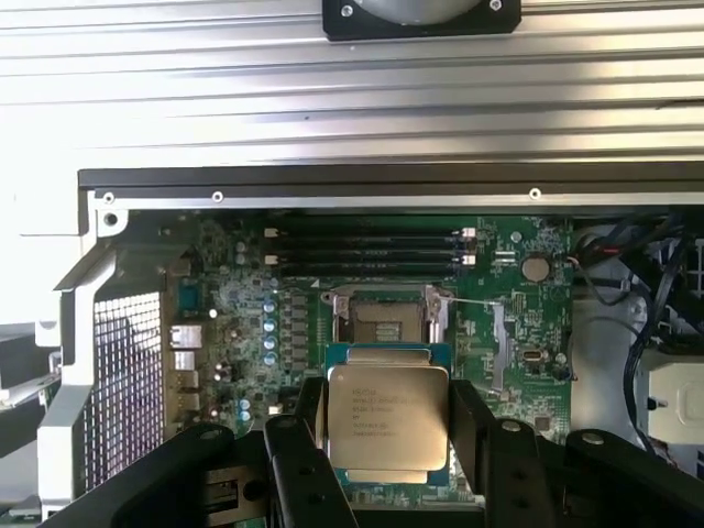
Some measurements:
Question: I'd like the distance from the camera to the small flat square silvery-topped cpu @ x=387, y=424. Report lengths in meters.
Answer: 0.132 m.

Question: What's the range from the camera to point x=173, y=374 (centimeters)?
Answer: 32.5 cm.

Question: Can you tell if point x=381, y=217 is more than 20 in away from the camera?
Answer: No.

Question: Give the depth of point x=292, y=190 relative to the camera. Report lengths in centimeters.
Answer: 19.1 cm.

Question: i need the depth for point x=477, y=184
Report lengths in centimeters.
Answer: 18.8 cm.

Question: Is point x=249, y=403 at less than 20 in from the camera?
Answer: Yes.

